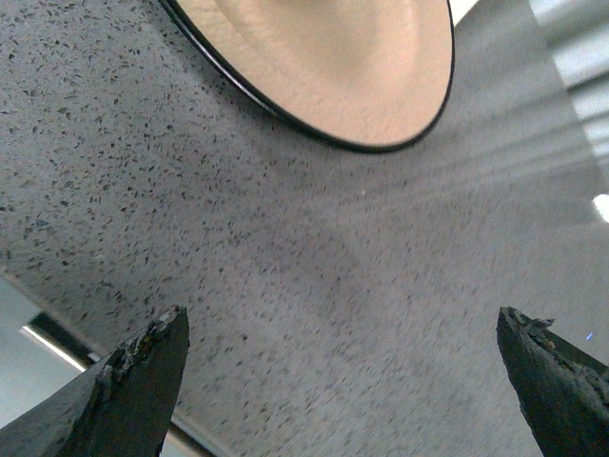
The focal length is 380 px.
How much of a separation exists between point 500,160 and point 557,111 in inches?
9.55

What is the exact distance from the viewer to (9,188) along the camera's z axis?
0.14 m

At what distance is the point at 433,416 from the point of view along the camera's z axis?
0.842ft

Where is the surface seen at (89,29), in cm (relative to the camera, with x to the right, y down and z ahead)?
(-9.2, -8.7, 16.0)

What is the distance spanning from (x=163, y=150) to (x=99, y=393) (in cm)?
12.7

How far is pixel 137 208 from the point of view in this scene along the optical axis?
161 millimetres

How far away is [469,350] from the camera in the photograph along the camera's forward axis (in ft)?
0.97

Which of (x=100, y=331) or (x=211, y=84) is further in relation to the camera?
(x=211, y=84)

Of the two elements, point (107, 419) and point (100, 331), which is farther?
point (100, 331)

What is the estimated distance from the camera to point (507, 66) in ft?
1.49

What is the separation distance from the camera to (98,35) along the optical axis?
0.532ft

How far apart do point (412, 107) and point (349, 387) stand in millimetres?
169

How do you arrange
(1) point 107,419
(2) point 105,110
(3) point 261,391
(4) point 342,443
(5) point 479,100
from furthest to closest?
(5) point 479,100
(4) point 342,443
(3) point 261,391
(2) point 105,110
(1) point 107,419

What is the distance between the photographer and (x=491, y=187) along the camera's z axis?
14.52 inches

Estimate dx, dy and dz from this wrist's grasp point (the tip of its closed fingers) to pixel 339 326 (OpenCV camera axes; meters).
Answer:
(0.012, 0.031, 0.118)

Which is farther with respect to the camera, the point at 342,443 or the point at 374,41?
the point at 374,41

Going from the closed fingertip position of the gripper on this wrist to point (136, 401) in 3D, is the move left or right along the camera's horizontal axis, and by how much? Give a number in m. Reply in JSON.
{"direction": "left", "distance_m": 0.042}

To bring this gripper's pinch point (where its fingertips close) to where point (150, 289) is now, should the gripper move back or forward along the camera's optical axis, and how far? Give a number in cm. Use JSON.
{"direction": "forward", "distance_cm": 5.8}

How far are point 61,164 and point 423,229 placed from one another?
233mm

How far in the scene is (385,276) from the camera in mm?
250

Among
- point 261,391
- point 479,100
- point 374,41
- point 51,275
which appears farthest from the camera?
point 479,100

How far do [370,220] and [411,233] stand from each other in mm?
44

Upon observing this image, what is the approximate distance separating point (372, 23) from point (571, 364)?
24.2cm

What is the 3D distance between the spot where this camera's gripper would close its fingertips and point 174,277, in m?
0.09

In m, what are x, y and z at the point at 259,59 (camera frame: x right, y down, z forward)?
(-0.020, -0.076, 0.165)

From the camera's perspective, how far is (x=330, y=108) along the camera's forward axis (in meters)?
0.19

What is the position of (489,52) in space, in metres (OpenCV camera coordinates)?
(0.209, -0.204, 0.425)
